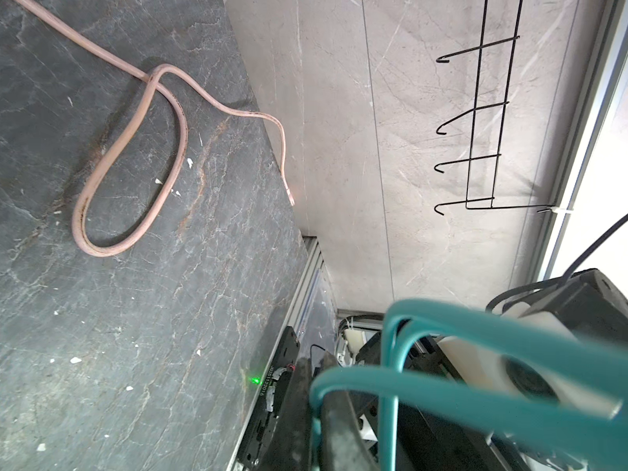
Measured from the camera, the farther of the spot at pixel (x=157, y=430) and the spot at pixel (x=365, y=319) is the spot at pixel (x=365, y=319).
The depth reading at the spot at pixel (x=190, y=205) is 299 mm.
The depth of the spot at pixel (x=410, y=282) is 675 mm.
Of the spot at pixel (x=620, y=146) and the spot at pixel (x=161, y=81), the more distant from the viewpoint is the spot at pixel (x=620, y=146).
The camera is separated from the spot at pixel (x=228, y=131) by 355 mm.
